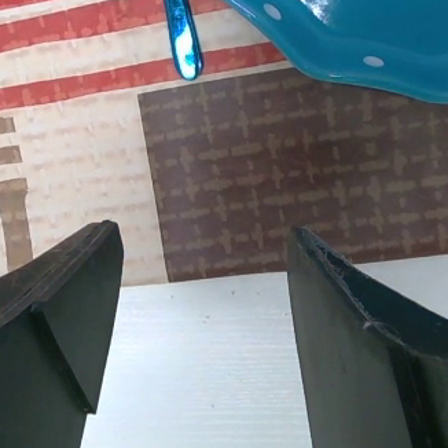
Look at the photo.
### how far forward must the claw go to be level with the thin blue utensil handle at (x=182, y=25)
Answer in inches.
Approximately 4.0 inches

